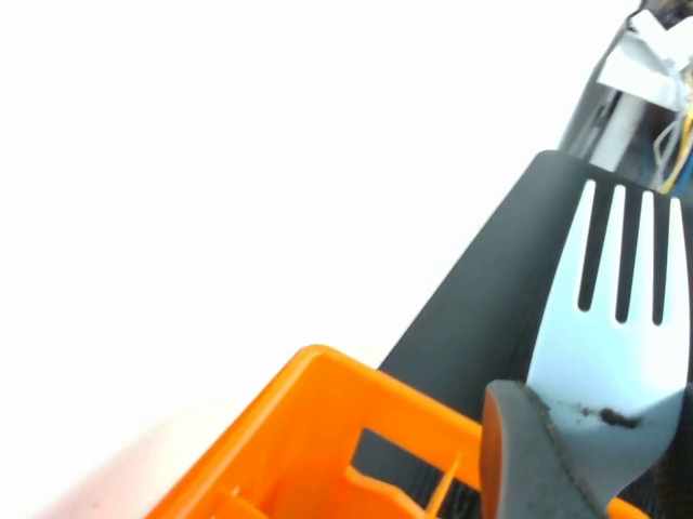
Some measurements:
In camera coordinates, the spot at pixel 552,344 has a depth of 4.4 inches.
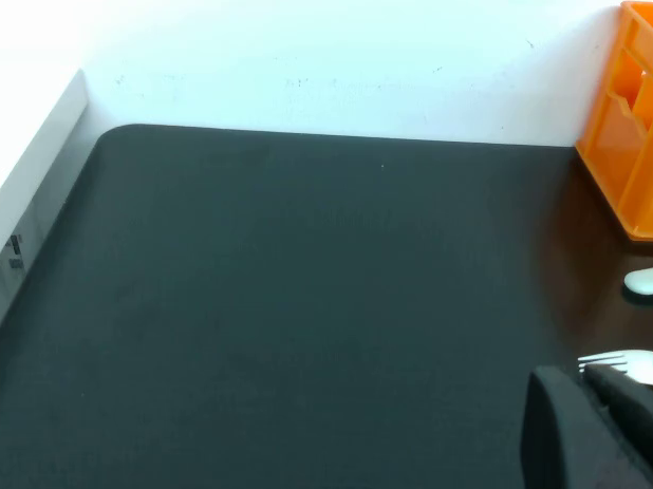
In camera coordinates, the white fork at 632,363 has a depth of 14.0 inches.
